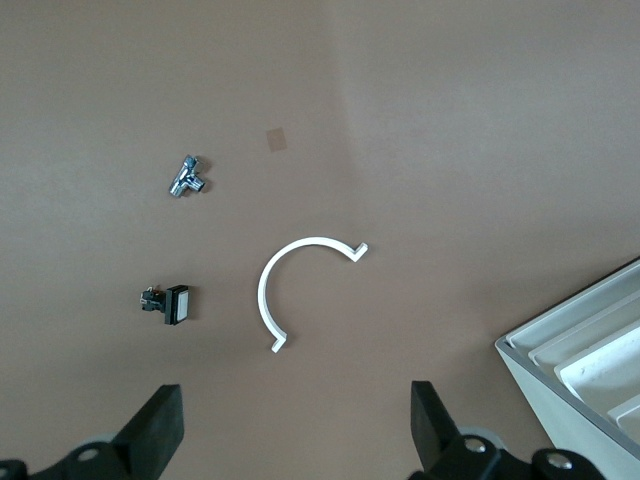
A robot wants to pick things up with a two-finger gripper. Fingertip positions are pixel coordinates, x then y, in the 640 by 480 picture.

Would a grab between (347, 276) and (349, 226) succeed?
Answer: Yes

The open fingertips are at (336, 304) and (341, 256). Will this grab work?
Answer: No

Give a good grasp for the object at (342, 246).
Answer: [[342, 268], [349, 231]]

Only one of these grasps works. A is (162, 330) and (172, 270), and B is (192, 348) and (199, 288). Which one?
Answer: A

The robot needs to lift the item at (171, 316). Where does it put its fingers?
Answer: [[161, 317], [175, 276]]

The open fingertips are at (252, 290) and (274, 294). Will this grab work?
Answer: Yes

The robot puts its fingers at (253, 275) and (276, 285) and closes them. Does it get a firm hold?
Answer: Yes

